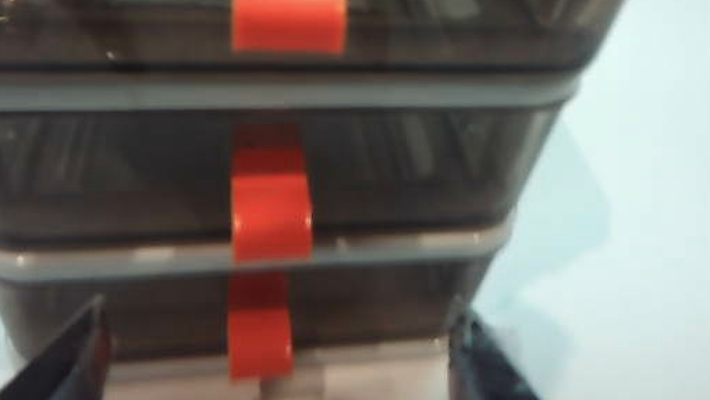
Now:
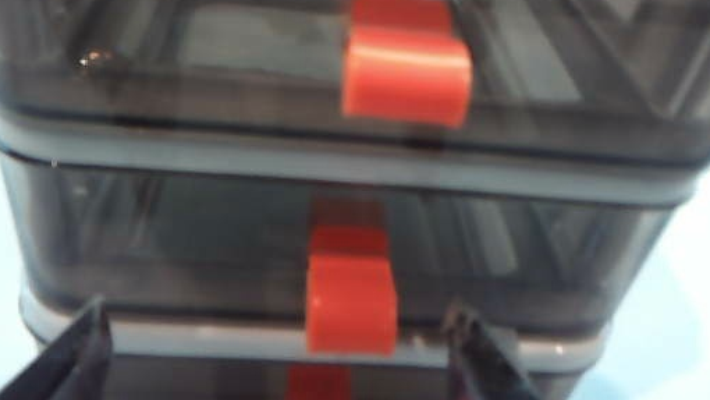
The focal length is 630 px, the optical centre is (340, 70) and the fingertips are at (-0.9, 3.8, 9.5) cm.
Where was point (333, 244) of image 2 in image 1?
[253, 165]
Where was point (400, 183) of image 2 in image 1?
[305, 106]
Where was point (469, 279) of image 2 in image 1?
[392, 183]
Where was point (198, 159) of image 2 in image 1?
[111, 99]
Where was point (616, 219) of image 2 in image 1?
[513, 120]
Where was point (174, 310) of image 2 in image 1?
[110, 237]
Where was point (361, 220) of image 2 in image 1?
[279, 140]
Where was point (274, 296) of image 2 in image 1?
[205, 215]
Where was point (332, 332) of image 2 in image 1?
[253, 245]
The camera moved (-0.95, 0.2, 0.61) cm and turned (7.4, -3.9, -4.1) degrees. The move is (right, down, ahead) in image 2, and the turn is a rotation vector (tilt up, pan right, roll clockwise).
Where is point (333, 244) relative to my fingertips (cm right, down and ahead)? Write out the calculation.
Same point in image 1: (253, 165)
Lens distortion: small
With the camera's turn undone = (253, 165) rotated by (-7.4, 3.9, 4.1) degrees = (285, 244)
Parallax in x = 285 - 333 = -48 px
Pixels from centre = 285 - 340 = -55 px
Depth = (focal length * move right - pixels from centre * move ahead) / parallax = (630 * (-0.95) - (-55) * 0.61) / (-48) = (-598.5 - (-33.55)) / (-48) = -564.95 / (-48) = 11.8 cm
Right of the camera = (x - centre x) * depth / focal length = (333 - 340) * 11.8 / 630 = -0.1 cm
Down from the camera = (y - centre y) * depth / focal length = (244 - 70) * 11.8 / 630 = 3.3 cm
Offset = (right, down, depth) - fingertips = (-0.1, 3.3, 11.8) - (-0.9, 3.8, 9.5) = (0.8, -0.5, 2.3) cm
Between the fingers? no
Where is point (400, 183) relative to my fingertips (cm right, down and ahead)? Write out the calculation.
Same point in image 1: (305, 106)
Lens distortion: small
With the camera's turn undone = (305, 106) rotated by (-7.4, 3.9, 4.1) degrees = (342, 187)
Parallax in x = 342 - 400 = -58 px
Pixels from centre = 342 - 340 = 2 px
Depth = (focal length * move right - pixels from centre * move ahead) / parallax = (630 * (-0.95) - 2 * 0.61) / (-58) = (-598.5 - 1.22) / (-58) = -599.72 / (-58) = 10.3 cm
Right of the camera = (x - centre x) * depth / focal length = (400 - 340) * 10.3 / 630 = 1.0 cm
Down from the camera = (y - centre y) * depth / focal length = (183 - 70) * 10.3 / 630 = 1.8 cm
Offset = (right, down, depth) - fingertips = (1.0, 1.8, 10.3) - (-0.9, 3.8, 9.5) = (1.9, -2.0, 0.8) cm
Between the fingers? no
